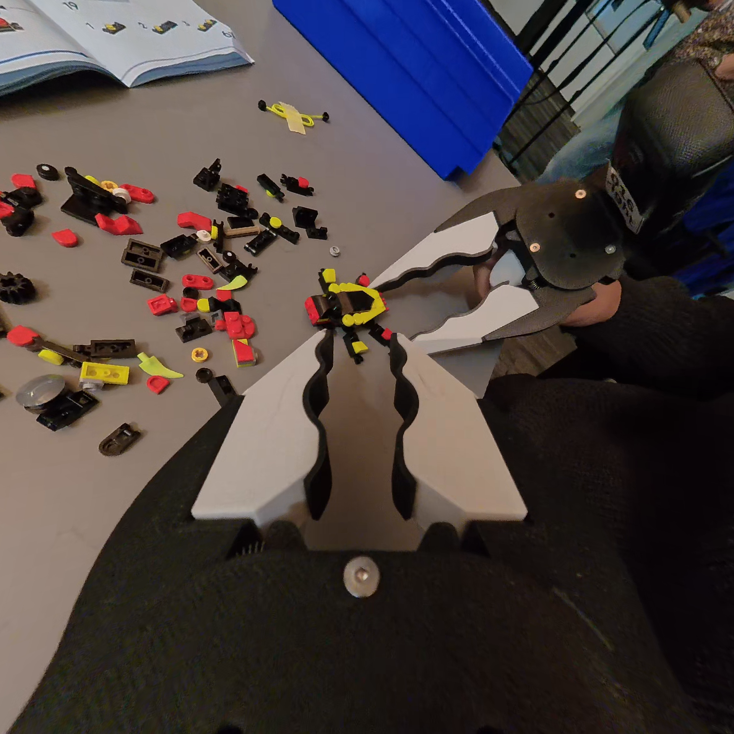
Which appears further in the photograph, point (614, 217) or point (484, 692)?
point (614, 217)

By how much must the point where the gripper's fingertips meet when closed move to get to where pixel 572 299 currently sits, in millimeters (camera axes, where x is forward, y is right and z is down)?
(43, 131, -28)

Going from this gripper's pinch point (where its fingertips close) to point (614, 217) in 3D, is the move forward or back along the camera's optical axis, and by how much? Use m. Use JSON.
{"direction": "forward", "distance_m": 0.036}

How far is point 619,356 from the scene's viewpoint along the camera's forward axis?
0.983 feet

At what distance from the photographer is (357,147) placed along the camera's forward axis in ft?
1.048

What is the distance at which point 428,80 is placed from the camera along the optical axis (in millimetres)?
324

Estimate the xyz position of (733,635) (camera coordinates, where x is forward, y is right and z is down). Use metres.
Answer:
(0.121, 0.144, 0.105)

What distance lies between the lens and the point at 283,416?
0.285ft

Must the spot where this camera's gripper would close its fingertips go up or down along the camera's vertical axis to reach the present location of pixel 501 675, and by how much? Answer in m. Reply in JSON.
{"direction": "down", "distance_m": 0.055}

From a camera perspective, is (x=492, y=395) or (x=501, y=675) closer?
(x=501, y=675)

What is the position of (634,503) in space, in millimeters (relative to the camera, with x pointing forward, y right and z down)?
(179, 156, 80)

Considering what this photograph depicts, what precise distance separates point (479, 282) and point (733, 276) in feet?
7.581

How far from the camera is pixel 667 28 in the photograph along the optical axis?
2134mm

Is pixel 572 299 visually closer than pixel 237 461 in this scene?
No

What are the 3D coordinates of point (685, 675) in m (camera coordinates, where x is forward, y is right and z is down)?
(0.123, 0.127, 0.123)

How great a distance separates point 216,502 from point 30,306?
151 mm

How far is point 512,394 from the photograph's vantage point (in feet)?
0.905

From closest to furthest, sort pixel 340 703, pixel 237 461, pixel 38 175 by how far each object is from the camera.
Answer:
pixel 340 703 → pixel 237 461 → pixel 38 175

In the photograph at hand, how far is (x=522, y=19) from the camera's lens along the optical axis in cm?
375.3

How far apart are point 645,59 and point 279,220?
4624 mm

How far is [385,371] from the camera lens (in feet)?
0.751

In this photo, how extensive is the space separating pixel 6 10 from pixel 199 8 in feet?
0.557

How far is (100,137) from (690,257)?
2313 millimetres

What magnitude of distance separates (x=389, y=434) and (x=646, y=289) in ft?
0.871

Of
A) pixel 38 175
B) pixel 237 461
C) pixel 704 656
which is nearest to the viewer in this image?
pixel 237 461

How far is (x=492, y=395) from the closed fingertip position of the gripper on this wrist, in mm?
177

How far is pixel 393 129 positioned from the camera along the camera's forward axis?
374 mm
